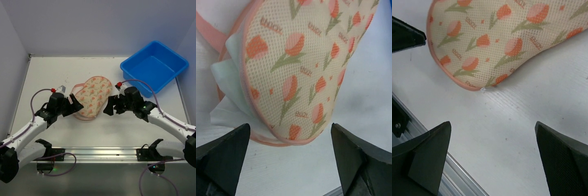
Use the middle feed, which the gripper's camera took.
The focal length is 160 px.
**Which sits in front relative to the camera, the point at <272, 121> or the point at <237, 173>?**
the point at <237, 173>

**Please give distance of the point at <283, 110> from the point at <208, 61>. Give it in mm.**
roughly 102 millimeters

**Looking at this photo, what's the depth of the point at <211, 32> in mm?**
roughly 179 millimeters

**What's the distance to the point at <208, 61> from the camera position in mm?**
roughly 184 millimeters

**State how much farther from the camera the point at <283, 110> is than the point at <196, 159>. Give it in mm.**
roughly 94 millimeters

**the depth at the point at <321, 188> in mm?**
roughly 325 millimeters

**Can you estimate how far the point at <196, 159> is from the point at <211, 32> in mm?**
roughly 151 millimeters

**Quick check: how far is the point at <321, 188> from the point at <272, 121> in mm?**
roughly 243 millimeters

